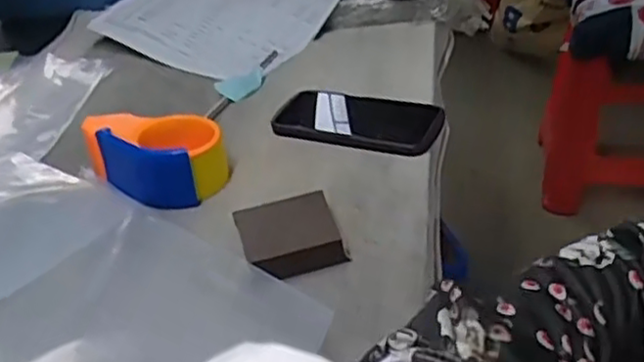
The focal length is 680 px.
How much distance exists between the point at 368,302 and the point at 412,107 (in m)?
0.27

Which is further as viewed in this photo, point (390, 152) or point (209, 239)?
point (390, 152)

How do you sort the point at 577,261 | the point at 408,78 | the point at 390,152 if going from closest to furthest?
the point at 577,261
the point at 390,152
the point at 408,78

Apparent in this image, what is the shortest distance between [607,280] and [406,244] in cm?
24.5

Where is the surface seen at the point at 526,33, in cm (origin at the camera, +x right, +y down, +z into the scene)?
(62.3, -45.0, 208.8)

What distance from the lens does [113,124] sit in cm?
63.4

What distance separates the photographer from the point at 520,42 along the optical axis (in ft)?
6.92

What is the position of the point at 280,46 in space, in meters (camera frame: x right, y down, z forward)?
(-0.052, -0.167, 0.849)

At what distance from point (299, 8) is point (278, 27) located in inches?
1.46

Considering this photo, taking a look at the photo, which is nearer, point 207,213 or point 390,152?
point 207,213

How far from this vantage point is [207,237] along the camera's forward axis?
1.820 ft

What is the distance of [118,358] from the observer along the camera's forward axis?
46.8 cm

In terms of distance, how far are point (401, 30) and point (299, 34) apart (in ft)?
0.41

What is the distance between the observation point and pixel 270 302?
464 millimetres

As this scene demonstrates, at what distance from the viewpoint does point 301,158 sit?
64.5 centimetres

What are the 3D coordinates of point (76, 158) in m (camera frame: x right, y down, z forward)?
(-0.248, -0.022, 0.692)

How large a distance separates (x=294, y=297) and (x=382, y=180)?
18.2 cm

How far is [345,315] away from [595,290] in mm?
217

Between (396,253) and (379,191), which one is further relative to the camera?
(379,191)

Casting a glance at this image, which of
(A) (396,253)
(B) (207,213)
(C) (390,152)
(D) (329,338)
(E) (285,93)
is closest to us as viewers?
(D) (329,338)

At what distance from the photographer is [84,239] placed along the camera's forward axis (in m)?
0.59

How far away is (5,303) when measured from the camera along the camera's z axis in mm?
517

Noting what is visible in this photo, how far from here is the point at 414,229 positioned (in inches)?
21.76
